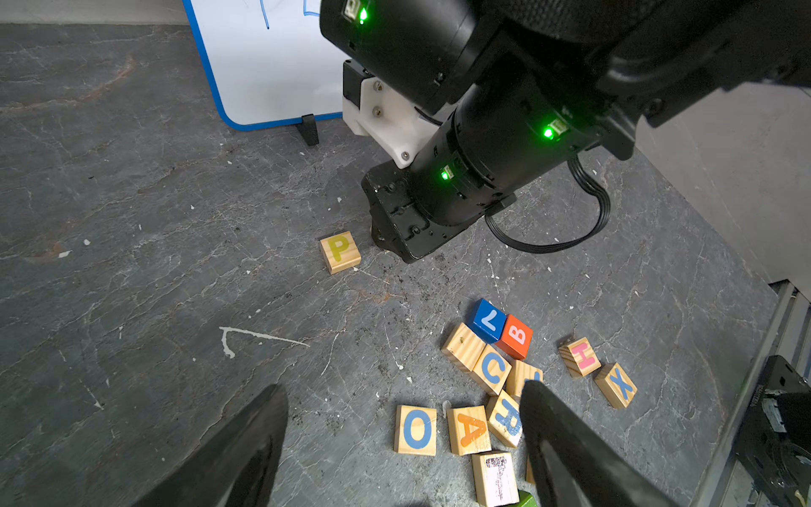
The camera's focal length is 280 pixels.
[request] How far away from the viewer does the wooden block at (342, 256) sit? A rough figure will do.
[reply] Somewhere near 0.26 meters.
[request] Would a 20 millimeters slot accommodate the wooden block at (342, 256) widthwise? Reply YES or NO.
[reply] NO
